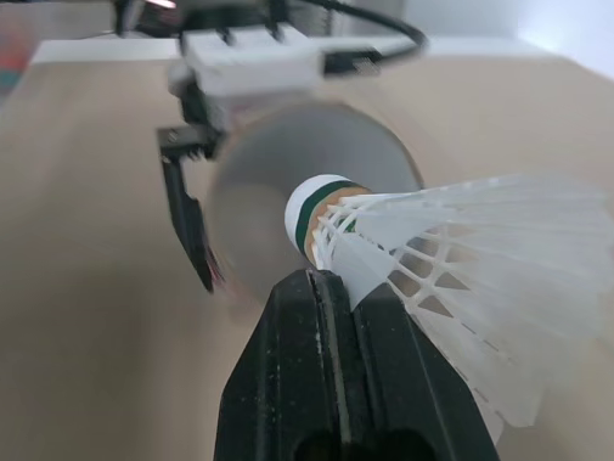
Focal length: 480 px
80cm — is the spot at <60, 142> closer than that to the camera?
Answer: yes
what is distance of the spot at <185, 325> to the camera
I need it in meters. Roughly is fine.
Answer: 0.25m
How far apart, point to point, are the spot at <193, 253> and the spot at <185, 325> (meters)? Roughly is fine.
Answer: 0.04m
